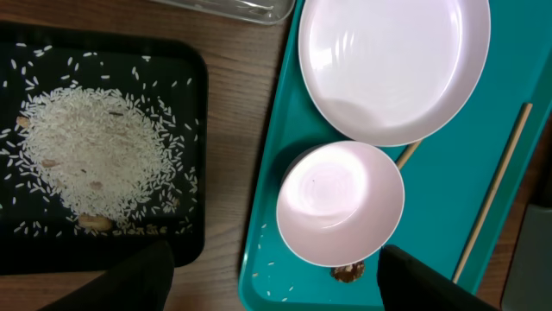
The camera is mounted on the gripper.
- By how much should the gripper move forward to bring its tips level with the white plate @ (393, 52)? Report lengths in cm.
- About 21.3 centimetres
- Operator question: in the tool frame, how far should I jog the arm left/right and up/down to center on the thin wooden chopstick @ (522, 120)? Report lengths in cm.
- Right 27.6 centimetres, down 2.9 centimetres
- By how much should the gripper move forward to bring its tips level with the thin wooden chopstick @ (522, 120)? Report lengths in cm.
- About 22.8 centimetres
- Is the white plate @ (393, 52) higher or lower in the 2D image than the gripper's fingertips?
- Higher
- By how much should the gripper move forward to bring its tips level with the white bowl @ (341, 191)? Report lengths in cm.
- About 17.6 centimetres
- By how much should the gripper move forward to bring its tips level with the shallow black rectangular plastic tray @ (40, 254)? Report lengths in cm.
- About 11.0 centimetres
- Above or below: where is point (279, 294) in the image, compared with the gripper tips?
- Below
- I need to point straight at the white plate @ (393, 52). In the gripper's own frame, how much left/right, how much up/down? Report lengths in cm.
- Right 11.2 centimetres, up 4.4 centimetres
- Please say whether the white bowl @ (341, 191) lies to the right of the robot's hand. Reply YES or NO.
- YES
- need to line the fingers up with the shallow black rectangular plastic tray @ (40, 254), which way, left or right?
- Left
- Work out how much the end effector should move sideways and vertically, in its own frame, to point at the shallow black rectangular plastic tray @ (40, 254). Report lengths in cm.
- Left 20.8 centimetres, down 11.3 centimetres
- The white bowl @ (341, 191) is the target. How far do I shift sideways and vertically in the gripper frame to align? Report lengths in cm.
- Right 6.8 centimetres, down 8.9 centimetres
